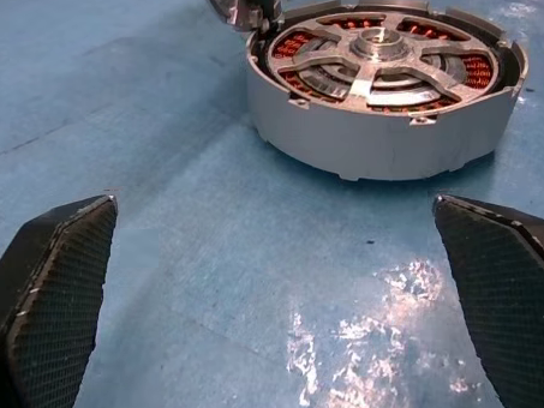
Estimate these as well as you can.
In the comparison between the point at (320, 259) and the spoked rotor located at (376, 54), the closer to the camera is the point at (320, 259).
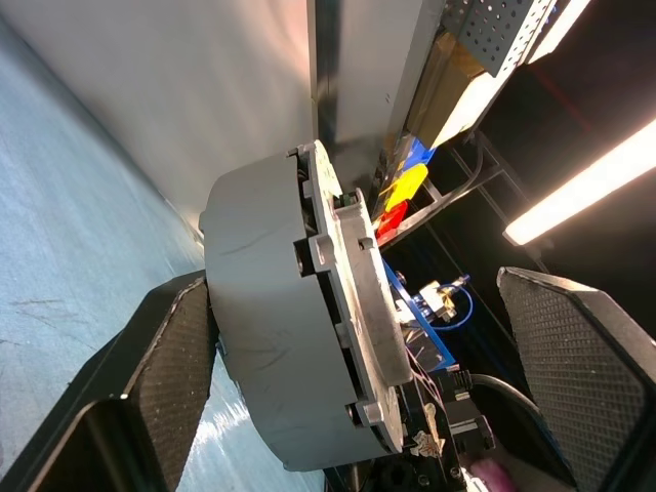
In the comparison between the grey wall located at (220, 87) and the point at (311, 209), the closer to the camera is the point at (311, 209).
